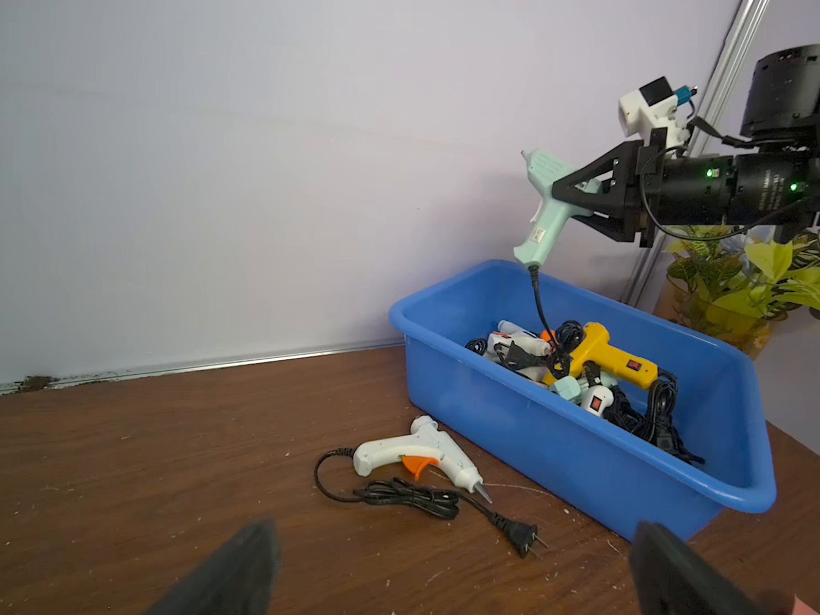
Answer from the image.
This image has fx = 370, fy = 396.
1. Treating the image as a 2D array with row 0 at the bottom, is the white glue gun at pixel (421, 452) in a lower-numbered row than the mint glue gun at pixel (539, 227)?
yes
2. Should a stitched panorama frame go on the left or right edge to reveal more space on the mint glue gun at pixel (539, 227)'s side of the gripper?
right
